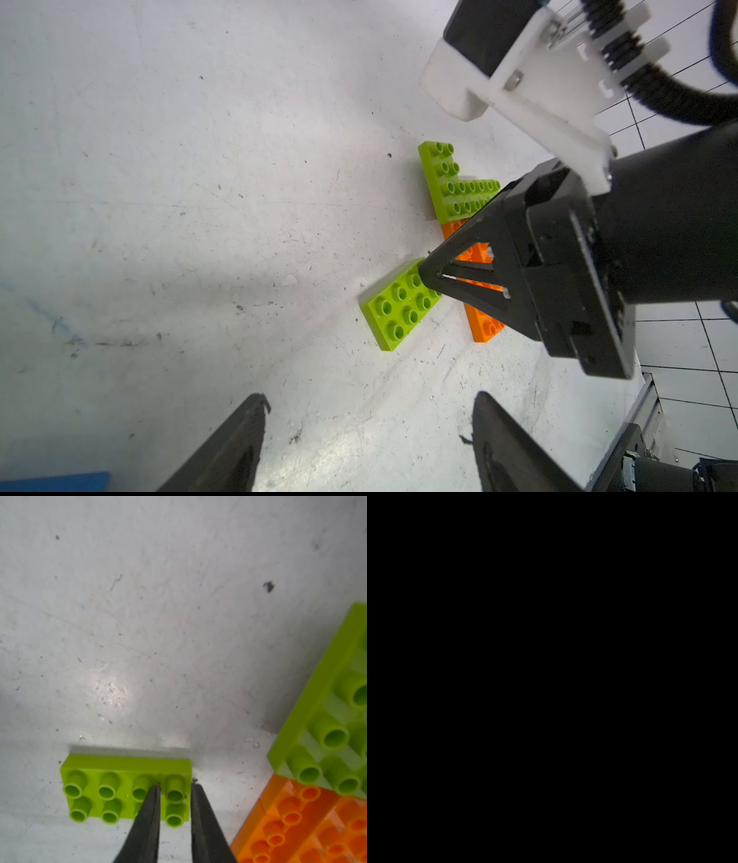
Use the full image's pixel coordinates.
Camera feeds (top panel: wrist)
Q: To grab the loose brick located at x=398, y=306, do I steer left or right?
A: right
Q: Moving forward 150 millimeters along where it's aimed, does the hand stay short of the loose brick located at x=398, y=306? Reply YES or NO.
A: NO
